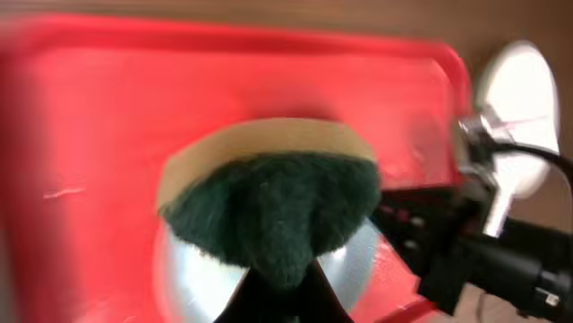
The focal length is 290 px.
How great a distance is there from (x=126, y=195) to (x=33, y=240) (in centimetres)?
5.4

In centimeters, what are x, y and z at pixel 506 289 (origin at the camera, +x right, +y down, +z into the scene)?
(13.7, 7.9, 17.9)

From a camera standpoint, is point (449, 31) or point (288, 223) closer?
point (288, 223)

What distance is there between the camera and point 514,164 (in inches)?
7.04

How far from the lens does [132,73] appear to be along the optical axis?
18.4 centimetres

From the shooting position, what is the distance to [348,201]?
2.88 inches

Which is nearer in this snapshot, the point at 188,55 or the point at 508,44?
the point at 188,55

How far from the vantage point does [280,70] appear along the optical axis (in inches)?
9.05

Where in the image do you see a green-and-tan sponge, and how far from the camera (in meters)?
(273,197), 0.068 meters

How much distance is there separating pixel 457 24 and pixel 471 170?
0.224 metres

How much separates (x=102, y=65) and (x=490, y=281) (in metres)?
0.278

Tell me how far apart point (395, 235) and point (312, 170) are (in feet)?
0.620

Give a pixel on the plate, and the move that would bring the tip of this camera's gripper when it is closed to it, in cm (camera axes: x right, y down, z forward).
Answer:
(192, 278), offset (-6.7, 5.1, 11.5)

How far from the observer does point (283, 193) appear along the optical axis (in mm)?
68

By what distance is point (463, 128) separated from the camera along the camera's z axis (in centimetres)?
18.1

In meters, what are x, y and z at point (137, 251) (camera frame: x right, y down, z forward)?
(-0.101, 0.060, 0.195)

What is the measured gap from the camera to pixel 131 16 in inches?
7.12

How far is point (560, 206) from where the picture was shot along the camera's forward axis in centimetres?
48.0

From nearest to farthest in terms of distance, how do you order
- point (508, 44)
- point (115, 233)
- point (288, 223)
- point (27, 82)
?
point (288, 223) → point (27, 82) → point (115, 233) → point (508, 44)
